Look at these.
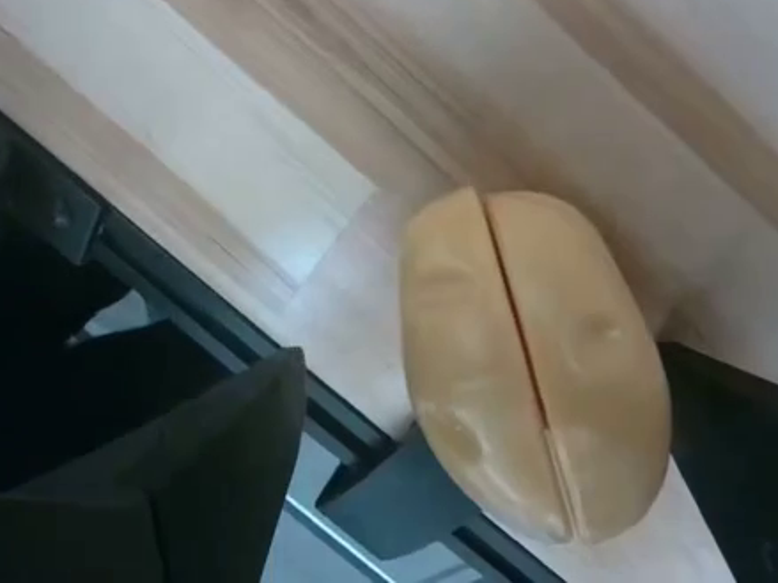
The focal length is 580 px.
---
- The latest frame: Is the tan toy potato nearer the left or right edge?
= right
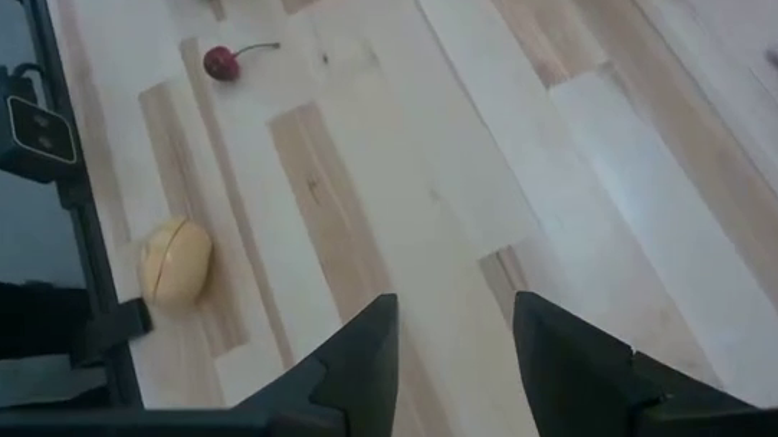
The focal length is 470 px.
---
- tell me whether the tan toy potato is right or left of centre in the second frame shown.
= left
